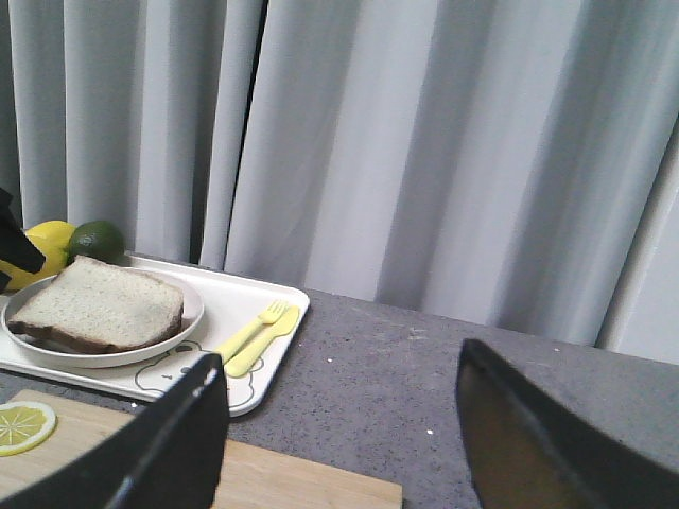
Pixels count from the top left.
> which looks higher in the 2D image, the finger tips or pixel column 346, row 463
the finger tips
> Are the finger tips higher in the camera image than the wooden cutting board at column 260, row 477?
yes
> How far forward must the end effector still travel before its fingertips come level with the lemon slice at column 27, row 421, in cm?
23.1 cm
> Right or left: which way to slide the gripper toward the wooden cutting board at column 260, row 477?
left
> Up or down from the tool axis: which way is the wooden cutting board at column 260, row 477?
down
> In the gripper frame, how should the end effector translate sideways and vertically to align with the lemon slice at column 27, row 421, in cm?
left: 24.2 cm / down: 20.0 cm
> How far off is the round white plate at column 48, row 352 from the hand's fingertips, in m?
0.444 m
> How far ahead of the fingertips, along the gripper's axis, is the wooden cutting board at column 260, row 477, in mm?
205 mm
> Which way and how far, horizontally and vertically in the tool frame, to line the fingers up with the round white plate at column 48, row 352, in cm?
left: 26.2 cm / down: 18.6 cm
